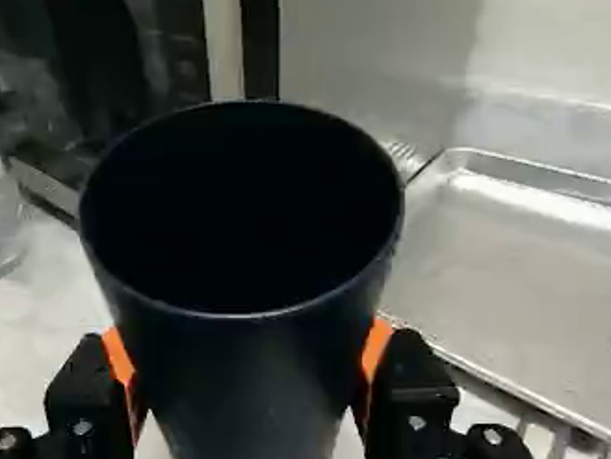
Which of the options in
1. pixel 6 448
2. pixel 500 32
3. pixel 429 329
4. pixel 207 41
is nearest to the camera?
pixel 6 448

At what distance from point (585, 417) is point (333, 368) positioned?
0.786 feet

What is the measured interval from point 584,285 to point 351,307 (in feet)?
1.28

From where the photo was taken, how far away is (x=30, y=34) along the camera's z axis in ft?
1.03

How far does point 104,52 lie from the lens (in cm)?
26.8

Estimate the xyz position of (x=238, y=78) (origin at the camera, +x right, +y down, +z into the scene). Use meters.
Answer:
(-0.033, -0.074, 0.217)

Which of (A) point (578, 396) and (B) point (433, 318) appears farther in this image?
(B) point (433, 318)

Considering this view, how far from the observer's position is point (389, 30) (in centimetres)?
32.6

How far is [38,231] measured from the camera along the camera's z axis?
447 millimetres

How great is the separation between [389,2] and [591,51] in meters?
0.31

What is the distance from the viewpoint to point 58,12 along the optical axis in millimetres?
277

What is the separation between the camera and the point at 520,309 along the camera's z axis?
382mm

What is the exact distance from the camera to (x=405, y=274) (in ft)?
1.35

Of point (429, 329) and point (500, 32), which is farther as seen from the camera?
point (500, 32)

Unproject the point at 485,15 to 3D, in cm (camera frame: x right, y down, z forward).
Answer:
(20.4, -24.5, 54.0)

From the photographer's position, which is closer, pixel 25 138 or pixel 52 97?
pixel 52 97

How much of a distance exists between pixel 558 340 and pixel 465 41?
0.30m

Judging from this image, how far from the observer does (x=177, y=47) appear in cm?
22.9

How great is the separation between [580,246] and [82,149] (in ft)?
1.52

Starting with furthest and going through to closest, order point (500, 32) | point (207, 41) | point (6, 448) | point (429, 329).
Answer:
point (500, 32) > point (429, 329) > point (207, 41) > point (6, 448)

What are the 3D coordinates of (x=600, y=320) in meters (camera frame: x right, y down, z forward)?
(0.228, 0.072, 0.376)

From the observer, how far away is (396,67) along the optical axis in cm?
35.8

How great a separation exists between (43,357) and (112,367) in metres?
0.25
